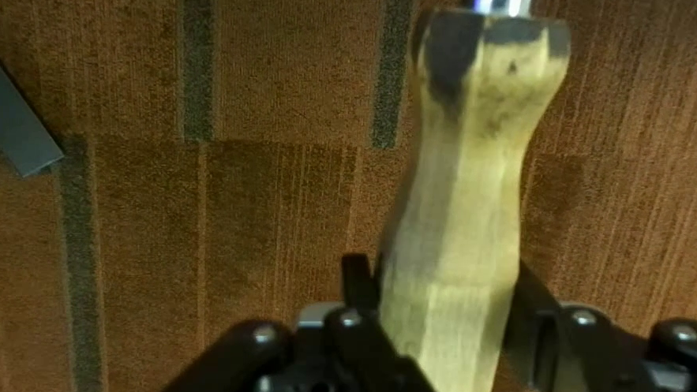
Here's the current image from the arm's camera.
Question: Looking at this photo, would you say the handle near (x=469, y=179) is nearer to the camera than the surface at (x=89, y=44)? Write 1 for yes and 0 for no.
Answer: 1

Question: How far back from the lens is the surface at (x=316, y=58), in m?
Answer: roughly 0.894 meters

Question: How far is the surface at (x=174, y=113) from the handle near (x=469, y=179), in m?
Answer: roughly 0.812 meters

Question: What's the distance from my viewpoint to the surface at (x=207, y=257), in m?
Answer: roughly 0.960 meters

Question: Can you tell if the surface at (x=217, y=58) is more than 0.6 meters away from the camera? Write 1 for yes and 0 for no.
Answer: 1

